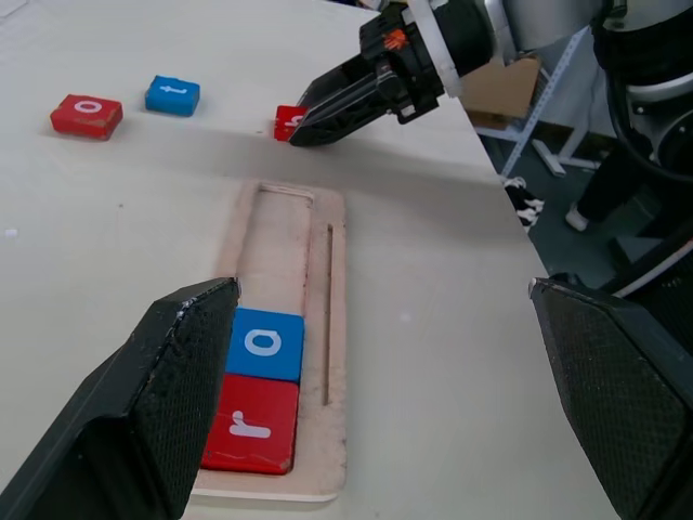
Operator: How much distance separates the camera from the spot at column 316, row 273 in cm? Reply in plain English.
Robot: The spot at column 316, row 273 lies at roughly 21 cm from the camera.
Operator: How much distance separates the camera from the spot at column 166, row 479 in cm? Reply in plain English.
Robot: The spot at column 166, row 479 lies at roughly 7 cm from the camera.
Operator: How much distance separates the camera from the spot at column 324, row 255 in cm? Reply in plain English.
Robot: The spot at column 324, row 255 lies at roughly 22 cm from the camera.
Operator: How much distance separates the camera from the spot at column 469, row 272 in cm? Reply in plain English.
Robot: The spot at column 469, row 272 lies at roughly 24 cm from the camera.
